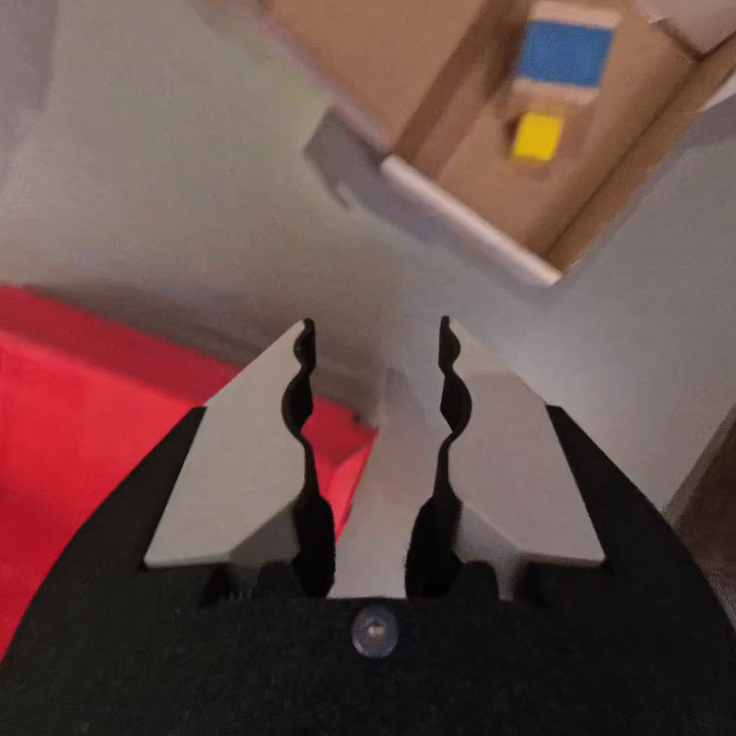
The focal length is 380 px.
How far does the red bin @ 48,451 lie from the point of view of this shot?
31 cm

What's the depth of the point at 366,363 in this frame?
26 cm

From the camera, how far is the point at 433,454?
27 cm

The point at 496,361 closer than 19 cm to the lens?
yes

